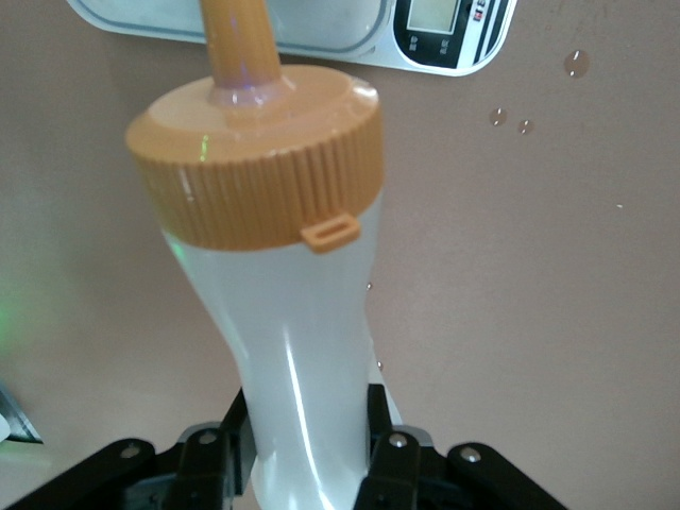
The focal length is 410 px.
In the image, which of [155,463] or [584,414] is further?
[584,414]

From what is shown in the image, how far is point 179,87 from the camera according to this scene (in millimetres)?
237

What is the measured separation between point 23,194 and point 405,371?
0.335 m

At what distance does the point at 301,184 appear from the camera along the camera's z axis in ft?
0.266

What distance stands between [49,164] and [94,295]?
0.415ft

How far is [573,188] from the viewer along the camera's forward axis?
0.247 metres

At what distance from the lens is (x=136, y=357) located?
16.10 inches

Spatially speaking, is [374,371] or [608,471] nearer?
[374,371]

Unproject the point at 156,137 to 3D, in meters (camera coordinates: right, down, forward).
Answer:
(-0.037, -0.024, 0.081)

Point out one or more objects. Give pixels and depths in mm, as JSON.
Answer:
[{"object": "sauce bottle", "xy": [288, 308], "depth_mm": 91}, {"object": "orange cap", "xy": [256, 154], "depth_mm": 75}]

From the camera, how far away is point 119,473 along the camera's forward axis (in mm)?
100

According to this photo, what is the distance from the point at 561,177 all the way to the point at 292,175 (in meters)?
0.220

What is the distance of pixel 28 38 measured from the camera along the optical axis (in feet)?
0.758

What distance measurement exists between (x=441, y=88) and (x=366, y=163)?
5.7 centimetres

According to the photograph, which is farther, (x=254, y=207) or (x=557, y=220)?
(x=557, y=220)

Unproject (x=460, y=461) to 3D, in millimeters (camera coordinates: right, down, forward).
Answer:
(30, 53, 105)

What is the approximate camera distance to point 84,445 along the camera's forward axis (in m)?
0.549

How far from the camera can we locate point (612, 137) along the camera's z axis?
0.227 m
